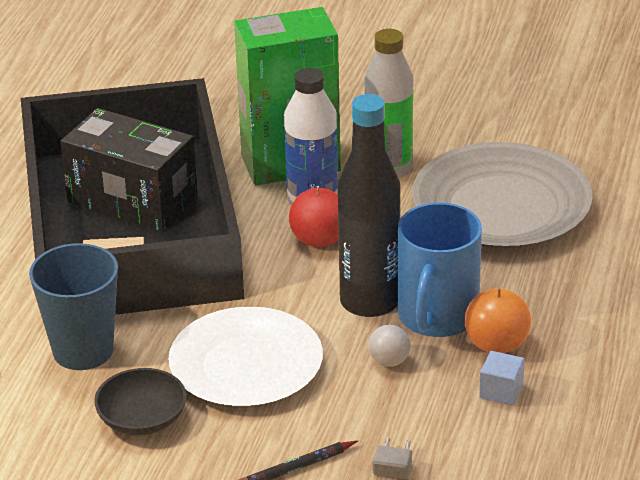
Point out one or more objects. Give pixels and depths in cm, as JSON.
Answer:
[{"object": "cup", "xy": [77, 303], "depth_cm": 187.9}, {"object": "bottle", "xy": [368, 216], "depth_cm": 192.4}]

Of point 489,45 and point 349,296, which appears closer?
point 349,296

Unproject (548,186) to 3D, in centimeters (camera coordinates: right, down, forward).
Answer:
(24.3, -5.7, 215.7)

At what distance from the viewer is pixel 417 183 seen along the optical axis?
214.2cm

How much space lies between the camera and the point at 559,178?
7.080 ft

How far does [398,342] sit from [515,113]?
465 mm

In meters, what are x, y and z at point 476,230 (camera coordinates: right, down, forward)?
(0.151, -0.009, 1.954)

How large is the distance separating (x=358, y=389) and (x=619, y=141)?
50.3cm

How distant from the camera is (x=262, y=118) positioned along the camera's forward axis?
213.2cm

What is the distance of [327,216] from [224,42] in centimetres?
44.0

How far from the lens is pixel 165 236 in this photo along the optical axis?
2.106 metres

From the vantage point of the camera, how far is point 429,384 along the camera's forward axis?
191.4cm

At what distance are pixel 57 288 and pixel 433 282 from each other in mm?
361

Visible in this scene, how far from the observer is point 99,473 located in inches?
71.87

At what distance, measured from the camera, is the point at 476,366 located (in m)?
1.933

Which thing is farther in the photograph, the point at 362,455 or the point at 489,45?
the point at 489,45

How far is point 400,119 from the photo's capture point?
214.3 centimetres

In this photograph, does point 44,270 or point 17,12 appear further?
point 17,12
